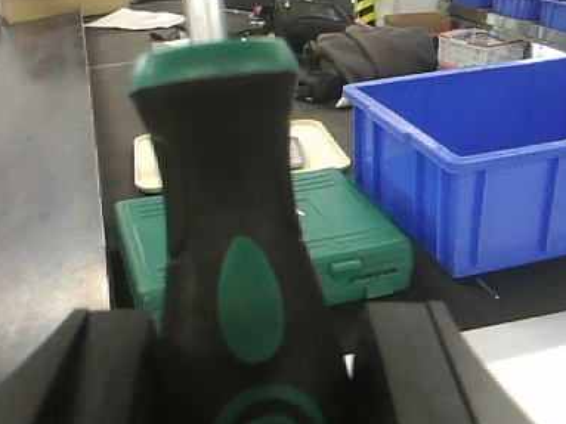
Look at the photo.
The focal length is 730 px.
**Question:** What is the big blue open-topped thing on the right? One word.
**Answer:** Bin

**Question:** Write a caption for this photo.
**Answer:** A black and green object stands upright close to the camera, with a green case and a blue bin behind it.

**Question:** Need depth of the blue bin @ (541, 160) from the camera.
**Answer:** approximately 88.8 centimetres

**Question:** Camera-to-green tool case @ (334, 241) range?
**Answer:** approximately 89.4 centimetres

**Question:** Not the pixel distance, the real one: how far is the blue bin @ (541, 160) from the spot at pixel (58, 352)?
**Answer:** approximately 86.3 centimetres

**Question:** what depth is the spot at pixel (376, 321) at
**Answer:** approximately 10.1 centimetres

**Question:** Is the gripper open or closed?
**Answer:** It's partly open, with a black and green object between its jaws.

